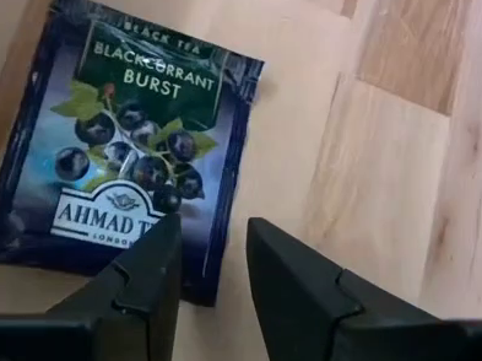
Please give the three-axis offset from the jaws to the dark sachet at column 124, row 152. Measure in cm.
Move the gripper 2.7 cm to the left, 2.1 cm up and 1.0 cm forward.
